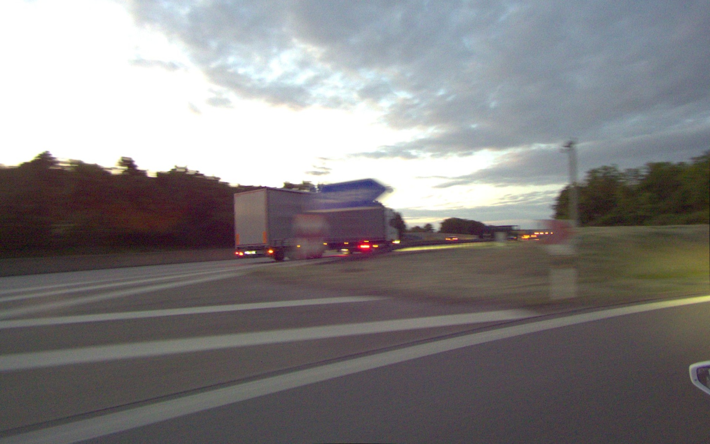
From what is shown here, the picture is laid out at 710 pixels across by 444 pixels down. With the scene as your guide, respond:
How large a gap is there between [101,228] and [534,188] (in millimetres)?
54195

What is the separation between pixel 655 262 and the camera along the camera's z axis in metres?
12.7

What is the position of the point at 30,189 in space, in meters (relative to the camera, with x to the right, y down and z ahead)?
(-40.75, -4.17, 45.26)

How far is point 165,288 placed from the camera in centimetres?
867

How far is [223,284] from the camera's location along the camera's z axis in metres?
9.33

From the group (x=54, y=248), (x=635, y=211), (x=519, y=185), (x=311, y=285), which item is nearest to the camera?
(x=519, y=185)

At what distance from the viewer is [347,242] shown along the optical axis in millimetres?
26100

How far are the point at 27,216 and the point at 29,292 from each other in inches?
1866

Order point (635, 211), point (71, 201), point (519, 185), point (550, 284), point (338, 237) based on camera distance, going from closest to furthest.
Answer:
point (519, 185)
point (550, 284)
point (338, 237)
point (71, 201)
point (635, 211)

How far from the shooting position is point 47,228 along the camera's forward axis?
44.2 metres

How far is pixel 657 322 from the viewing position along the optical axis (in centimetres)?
581

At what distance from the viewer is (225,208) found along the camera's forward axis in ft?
60.1

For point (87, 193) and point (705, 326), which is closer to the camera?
point (705, 326)

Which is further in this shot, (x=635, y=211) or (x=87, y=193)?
(x=635, y=211)

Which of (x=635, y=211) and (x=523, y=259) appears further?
(x=635, y=211)

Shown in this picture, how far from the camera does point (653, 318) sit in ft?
19.9

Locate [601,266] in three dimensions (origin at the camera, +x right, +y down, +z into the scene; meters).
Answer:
(7.77, 1.29, 11.61)

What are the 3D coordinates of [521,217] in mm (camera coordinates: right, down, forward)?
(3617, -162, 8044)

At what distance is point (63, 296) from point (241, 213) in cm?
1023

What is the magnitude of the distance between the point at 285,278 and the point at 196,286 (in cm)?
223

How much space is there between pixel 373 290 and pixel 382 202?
147 inches

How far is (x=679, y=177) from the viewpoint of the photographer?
67196 mm

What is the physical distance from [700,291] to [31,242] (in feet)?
192
